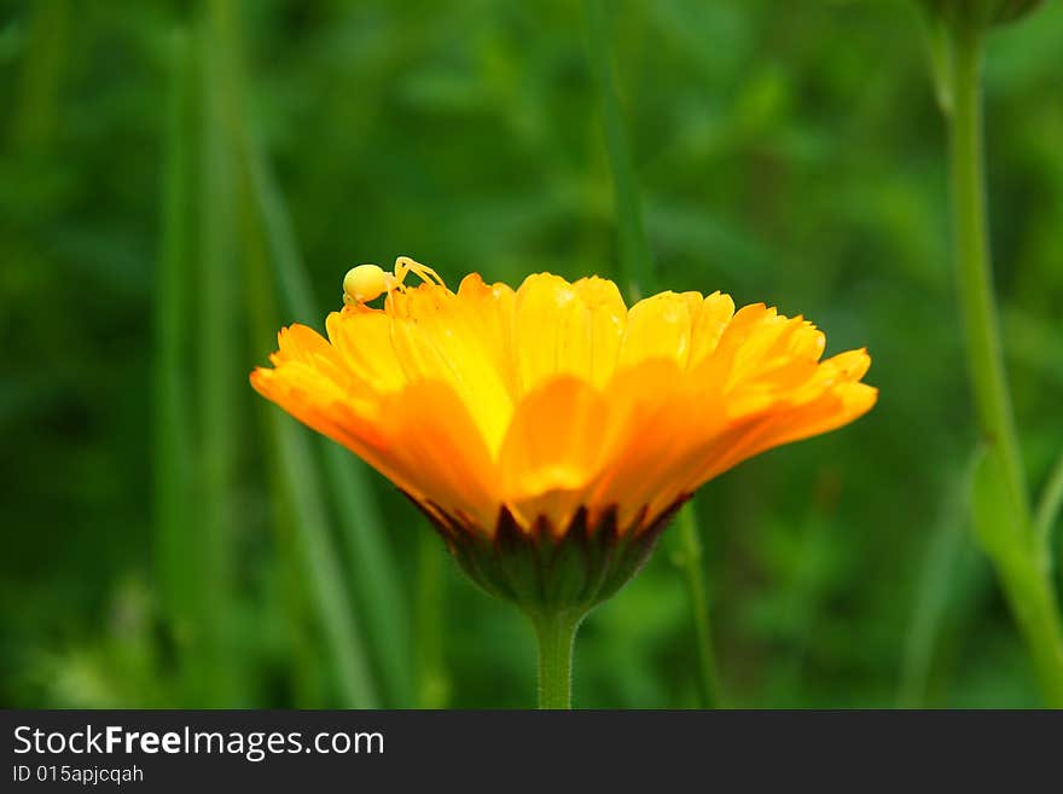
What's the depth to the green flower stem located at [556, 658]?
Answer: 20.1 cm
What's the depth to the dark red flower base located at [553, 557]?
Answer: 20.0 cm
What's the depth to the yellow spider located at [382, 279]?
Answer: 21.8 cm
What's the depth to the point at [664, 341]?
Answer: 20.1 cm
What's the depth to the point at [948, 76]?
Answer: 27.0 cm
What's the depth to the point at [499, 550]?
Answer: 20.0 cm
